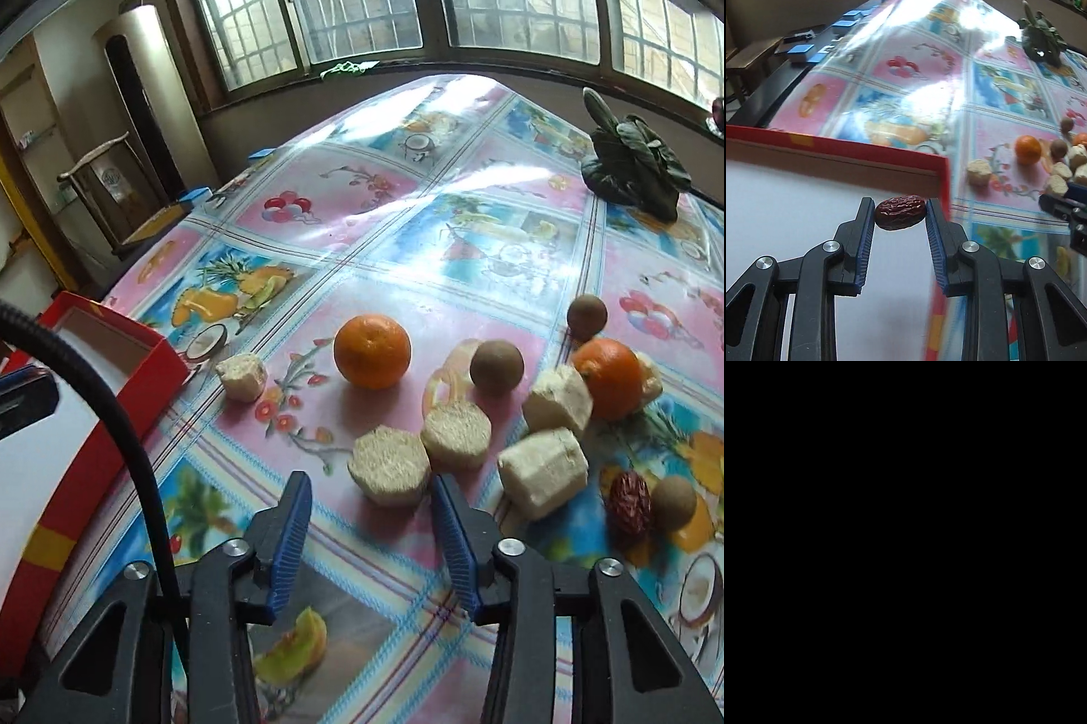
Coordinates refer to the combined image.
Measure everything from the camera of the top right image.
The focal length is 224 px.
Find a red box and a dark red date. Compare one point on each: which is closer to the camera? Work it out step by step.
Red box: pixel (829, 147), depth ≈ 19.7 cm
Dark red date: pixel (899, 212), depth ≈ 11.2 cm
Depths: 11.2 < 19.7
Closer: dark red date
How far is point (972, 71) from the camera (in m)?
0.337
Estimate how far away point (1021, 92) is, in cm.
30.9
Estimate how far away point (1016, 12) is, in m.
0.981
